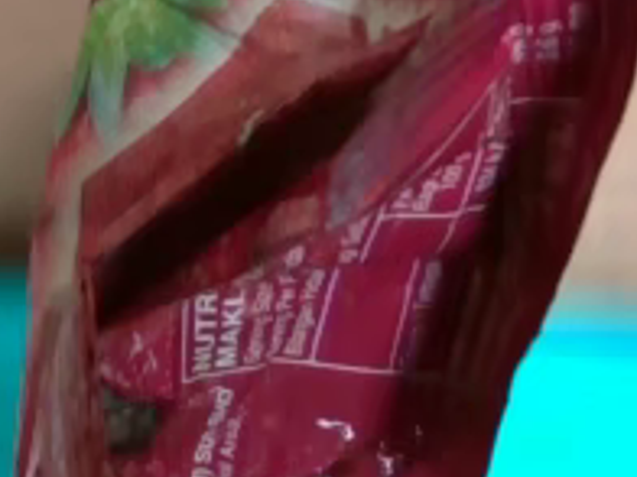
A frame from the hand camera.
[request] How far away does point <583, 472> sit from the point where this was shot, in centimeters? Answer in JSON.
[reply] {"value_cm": 22.7}
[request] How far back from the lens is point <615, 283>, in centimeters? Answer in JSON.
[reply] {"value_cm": 22.9}
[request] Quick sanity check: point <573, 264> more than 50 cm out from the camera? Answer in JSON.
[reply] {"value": false}
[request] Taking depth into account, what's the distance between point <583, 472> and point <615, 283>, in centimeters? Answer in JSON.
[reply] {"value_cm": 4.0}
